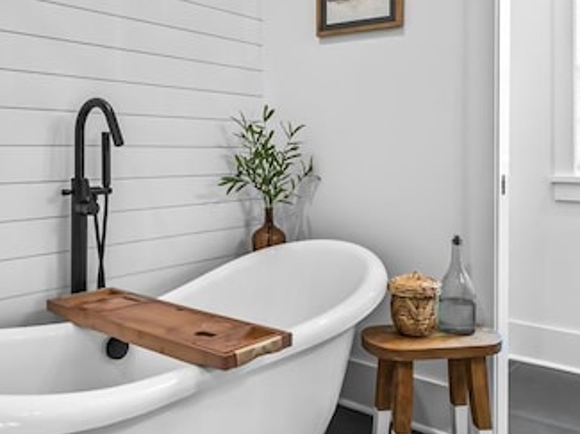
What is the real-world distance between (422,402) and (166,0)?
1873 mm

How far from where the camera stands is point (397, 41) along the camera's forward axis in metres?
2.53

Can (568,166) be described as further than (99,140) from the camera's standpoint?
Yes

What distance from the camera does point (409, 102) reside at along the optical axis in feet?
8.27

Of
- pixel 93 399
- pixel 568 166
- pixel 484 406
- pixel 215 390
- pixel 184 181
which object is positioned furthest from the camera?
pixel 568 166

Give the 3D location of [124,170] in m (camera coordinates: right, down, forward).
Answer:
(-0.62, -0.18, 2.33)

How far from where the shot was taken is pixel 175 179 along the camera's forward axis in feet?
8.32

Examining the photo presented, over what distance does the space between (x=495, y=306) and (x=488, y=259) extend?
0.17 m

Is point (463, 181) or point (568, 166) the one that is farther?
point (568, 166)

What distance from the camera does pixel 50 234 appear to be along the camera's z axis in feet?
6.85

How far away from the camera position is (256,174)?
2781mm

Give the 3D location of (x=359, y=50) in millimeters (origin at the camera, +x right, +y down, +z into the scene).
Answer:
(295, -710, 2638)

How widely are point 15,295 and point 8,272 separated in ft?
0.27

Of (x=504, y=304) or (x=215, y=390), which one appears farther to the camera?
(x=504, y=304)

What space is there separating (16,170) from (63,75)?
362 mm

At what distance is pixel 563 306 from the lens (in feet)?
10.7

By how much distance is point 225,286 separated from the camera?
2.45 meters

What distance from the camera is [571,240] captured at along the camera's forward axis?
3.21m

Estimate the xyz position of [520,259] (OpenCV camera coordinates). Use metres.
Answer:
(1.18, 0.21, 3.37)

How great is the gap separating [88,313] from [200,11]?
1.37 meters

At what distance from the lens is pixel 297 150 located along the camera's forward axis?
2.88 m

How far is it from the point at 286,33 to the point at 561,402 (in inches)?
78.8

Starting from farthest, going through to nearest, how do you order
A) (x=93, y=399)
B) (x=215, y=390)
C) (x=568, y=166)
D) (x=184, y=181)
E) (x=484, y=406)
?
(x=568, y=166)
(x=184, y=181)
(x=484, y=406)
(x=215, y=390)
(x=93, y=399)
